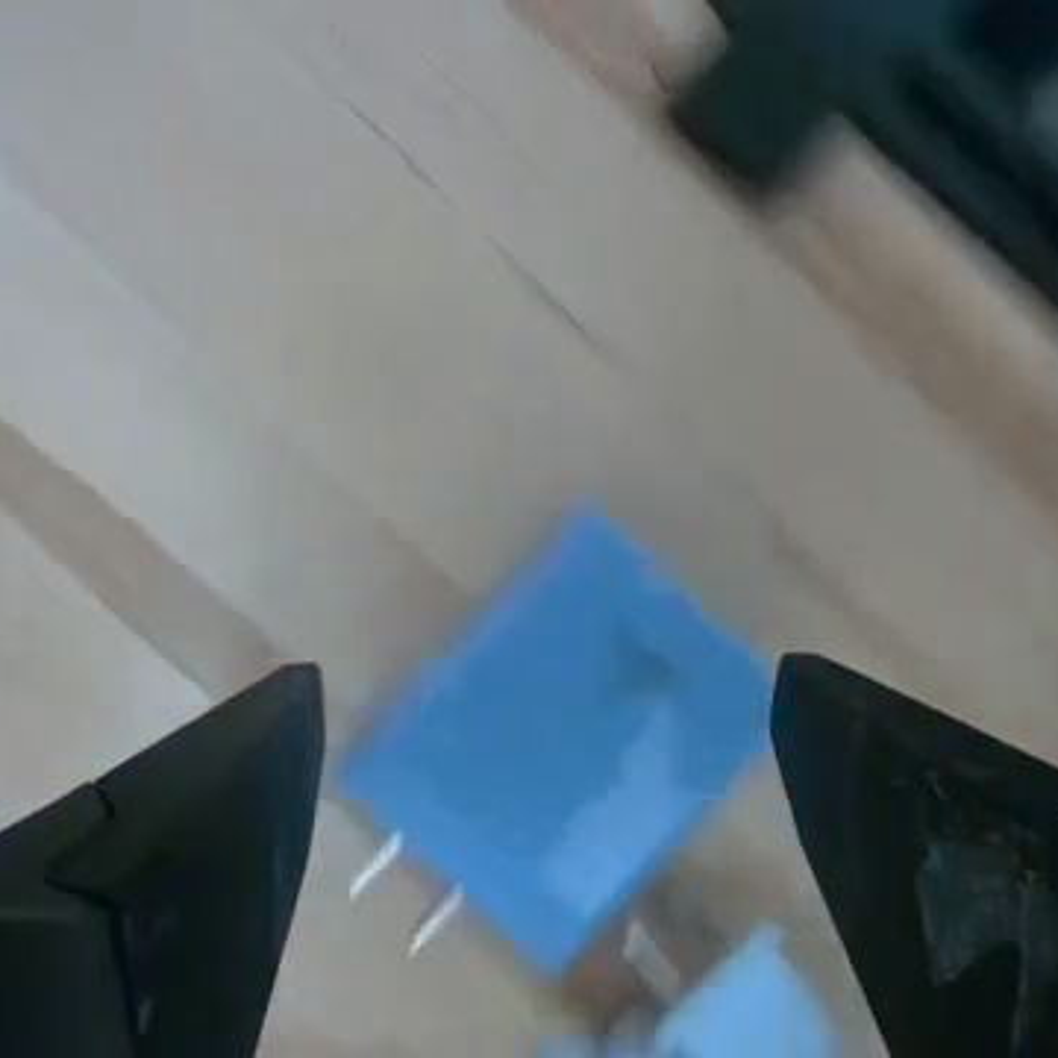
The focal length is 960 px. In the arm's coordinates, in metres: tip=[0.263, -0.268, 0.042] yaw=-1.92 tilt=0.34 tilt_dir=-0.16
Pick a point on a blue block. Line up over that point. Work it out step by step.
Blue block: pixel (548, 759)
Where the gripper would land: (557, 665)
Gap right in the picture ≈ -0.002 m
Gap up in the picture ≈ -0.015 m
Picture right, in the arm's axes = (cos(yaw), sin(yaw)) = (cos(-1.92), sin(-1.92)) = (-0.342, -0.940)
Picture up, in the arm's axes = (-sin(yaw), cos(yaw)) = (0.940, -0.342)
Move = gap right * picture right + gap up * picture up = -0.002 * (-0.342, -0.940) + (-0.015) * (0.940, -0.342) = (-0.013, 0.007) m
New position = tip + move = (0.263, -0.268) + (-0.013, 0.007) = (0.250, -0.261) m
Distance to move = sqrt((-0.013)^2 + 0.007^2) = 0.015 m
Lined up to begin with (within 0.02 m)? 0.015 < 0.02, so yes
